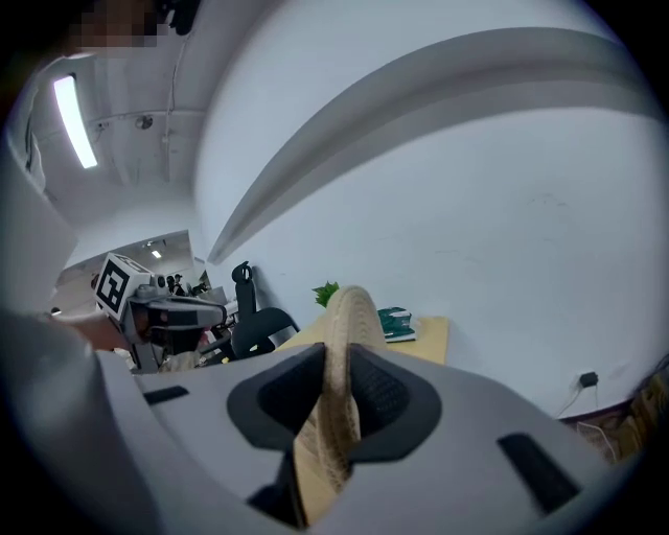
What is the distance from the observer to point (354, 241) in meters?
0.623

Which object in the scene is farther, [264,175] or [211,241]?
[211,241]

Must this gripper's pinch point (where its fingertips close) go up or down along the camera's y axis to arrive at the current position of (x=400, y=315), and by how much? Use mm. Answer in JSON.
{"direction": "down", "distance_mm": 104}

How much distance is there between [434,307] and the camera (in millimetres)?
493

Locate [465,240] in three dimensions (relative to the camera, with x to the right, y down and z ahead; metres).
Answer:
(0.374, -0.077, 0.383)

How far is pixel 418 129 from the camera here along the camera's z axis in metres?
0.358

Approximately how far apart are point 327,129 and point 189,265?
19.390 feet

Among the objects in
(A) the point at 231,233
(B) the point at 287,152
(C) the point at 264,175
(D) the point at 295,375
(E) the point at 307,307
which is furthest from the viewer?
(A) the point at 231,233

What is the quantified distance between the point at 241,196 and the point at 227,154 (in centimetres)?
45.5

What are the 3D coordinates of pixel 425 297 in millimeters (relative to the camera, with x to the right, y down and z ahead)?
(309, 104, 503)

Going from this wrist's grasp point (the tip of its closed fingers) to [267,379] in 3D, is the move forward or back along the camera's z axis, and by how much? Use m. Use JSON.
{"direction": "back", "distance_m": 0.047}

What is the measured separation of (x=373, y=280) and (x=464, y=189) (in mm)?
439

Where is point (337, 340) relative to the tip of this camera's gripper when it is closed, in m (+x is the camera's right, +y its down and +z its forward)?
(0.007, 0.001, 0.004)

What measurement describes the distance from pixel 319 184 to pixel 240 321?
38.16 inches

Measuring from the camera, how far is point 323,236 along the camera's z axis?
2.352 feet

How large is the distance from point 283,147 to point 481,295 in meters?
0.856

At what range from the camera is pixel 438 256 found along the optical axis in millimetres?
446

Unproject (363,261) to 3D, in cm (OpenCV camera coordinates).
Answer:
(10.6, -2.2, 62.5)

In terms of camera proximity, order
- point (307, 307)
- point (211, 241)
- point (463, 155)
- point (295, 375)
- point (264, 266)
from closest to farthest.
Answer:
point (295, 375), point (463, 155), point (307, 307), point (264, 266), point (211, 241)

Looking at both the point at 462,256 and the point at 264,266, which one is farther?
the point at 264,266

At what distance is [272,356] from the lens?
8.5 cm

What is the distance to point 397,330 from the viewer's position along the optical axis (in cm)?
45.3

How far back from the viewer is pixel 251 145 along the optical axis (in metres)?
0.633

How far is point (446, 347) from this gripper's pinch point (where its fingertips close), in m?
0.434

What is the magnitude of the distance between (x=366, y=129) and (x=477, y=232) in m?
0.497

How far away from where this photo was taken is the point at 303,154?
591 millimetres

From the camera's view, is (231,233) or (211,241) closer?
(231,233)
